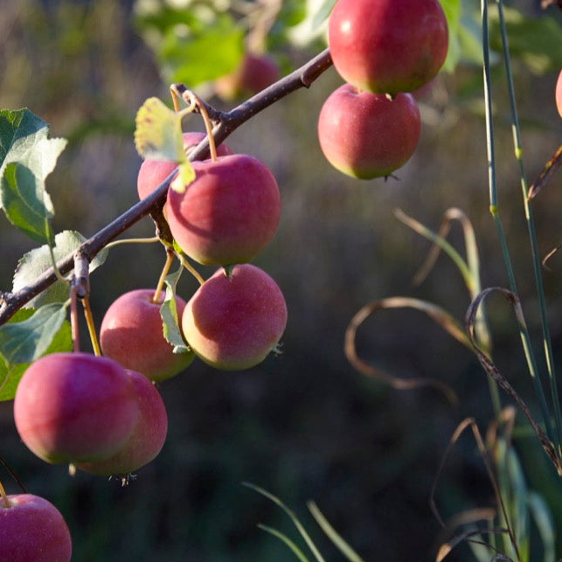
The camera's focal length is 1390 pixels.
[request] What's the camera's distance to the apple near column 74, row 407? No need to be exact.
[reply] 50 cm
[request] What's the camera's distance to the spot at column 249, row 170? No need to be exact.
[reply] 54 cm
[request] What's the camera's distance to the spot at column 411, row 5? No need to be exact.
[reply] 55 cm
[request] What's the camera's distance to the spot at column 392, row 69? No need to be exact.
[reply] 55 cm
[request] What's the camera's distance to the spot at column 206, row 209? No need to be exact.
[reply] 54 cm
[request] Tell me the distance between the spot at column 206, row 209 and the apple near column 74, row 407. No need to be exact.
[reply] 9 cm
